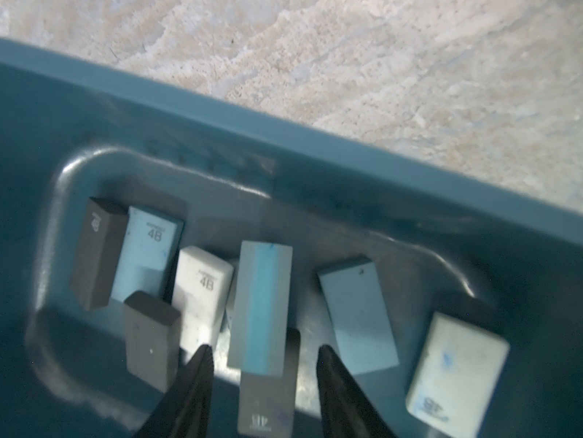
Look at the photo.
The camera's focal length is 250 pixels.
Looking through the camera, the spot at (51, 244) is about 11.6 cm away.
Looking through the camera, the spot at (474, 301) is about 11.7 cm away.
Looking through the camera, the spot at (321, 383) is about 9.1 cm away.
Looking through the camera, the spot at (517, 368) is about 10.5 cm away.
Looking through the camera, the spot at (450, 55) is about 11.3 cm away.
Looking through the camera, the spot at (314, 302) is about 12.0 cm away.
